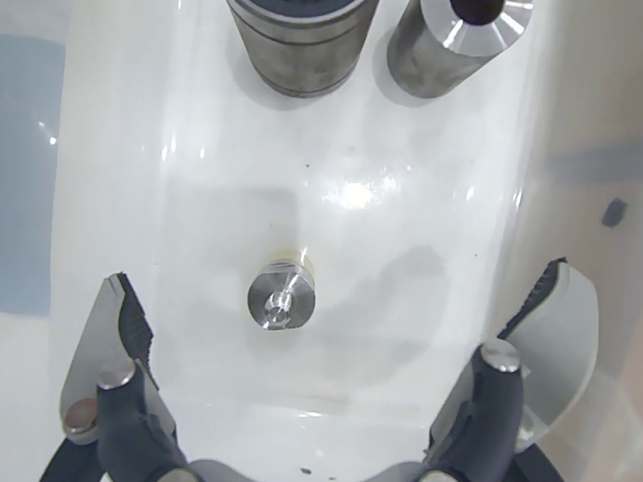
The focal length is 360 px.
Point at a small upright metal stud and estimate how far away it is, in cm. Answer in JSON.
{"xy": [281, 301], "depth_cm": 12.7}
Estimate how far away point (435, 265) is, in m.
0.177
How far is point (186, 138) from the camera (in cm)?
16.4
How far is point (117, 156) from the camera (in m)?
0.162
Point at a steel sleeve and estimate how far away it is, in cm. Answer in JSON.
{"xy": [465, 21], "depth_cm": 12.0}
